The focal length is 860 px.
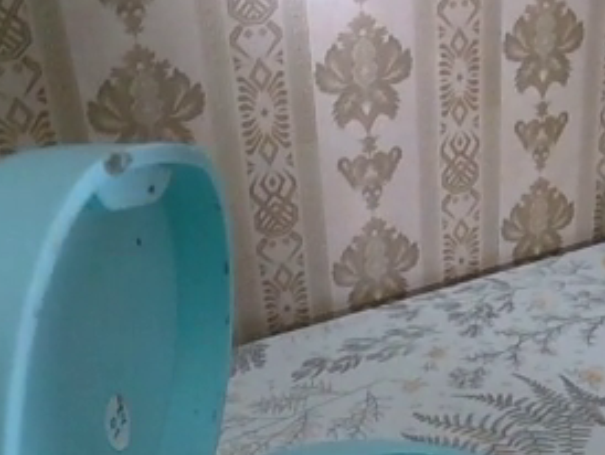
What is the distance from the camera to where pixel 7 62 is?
0.487m

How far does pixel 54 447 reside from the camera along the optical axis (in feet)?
0.239

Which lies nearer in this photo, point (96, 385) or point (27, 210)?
point (27, 210)

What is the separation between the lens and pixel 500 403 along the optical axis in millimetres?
487

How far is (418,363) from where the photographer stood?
0.533 metres

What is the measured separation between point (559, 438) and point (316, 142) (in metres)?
0.244

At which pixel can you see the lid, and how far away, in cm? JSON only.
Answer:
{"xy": [56, 396], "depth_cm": 7.4}

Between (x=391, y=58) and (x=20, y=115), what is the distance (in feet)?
0.762

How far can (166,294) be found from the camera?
0.317ft

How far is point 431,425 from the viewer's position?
472 mm

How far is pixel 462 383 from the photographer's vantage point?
508 mm

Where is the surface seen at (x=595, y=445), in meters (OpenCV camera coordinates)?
(0.157, 0.116, 0.441)

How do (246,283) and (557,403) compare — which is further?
(246,283)

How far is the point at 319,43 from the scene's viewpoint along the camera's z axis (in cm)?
55.1

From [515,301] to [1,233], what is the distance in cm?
56.9

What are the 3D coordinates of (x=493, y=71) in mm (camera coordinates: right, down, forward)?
(133, -107, 606)

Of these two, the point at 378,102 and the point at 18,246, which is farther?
the point at 378,102
